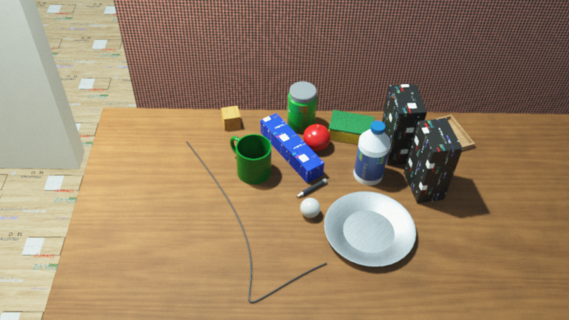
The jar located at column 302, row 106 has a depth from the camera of 4.5 feet.
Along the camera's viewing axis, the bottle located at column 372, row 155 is 4.2 feet out.
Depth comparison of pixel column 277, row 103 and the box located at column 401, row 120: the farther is pixel column 277, row 103.
